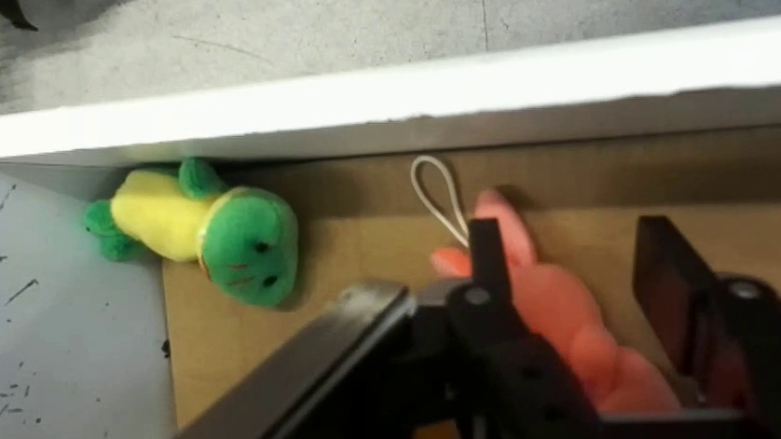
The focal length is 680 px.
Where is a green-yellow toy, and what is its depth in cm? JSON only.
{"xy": [174, 212], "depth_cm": 22.5}
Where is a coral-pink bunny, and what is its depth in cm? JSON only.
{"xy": [571, 308], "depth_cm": 18.6}
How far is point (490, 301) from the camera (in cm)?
12.1
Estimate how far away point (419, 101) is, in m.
0.144
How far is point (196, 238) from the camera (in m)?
0.224
